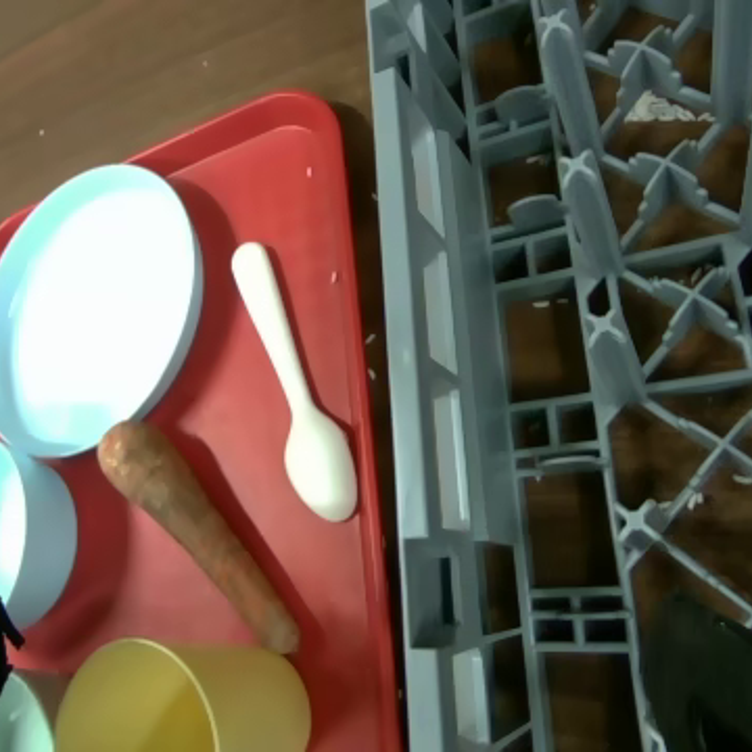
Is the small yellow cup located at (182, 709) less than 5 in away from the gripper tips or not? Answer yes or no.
No
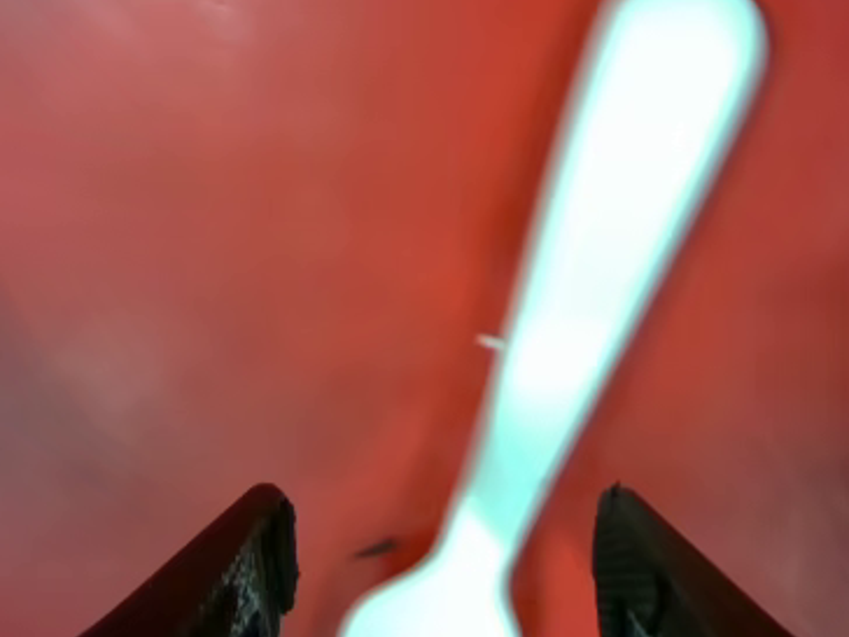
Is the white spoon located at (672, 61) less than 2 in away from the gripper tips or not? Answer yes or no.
No
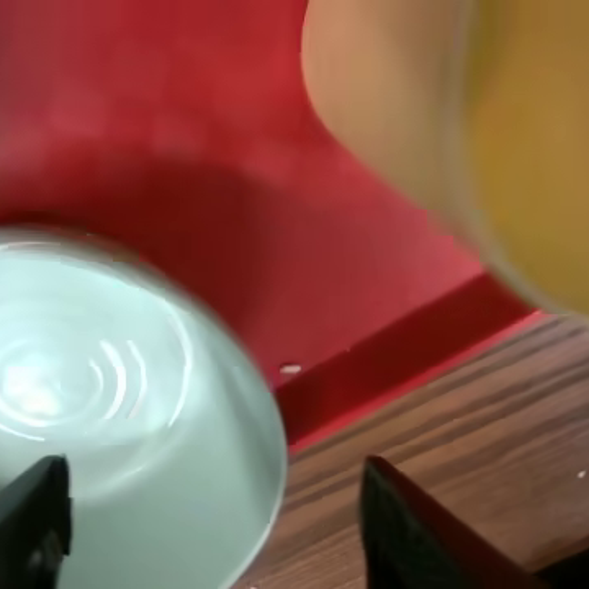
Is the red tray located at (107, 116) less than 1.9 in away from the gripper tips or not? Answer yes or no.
No
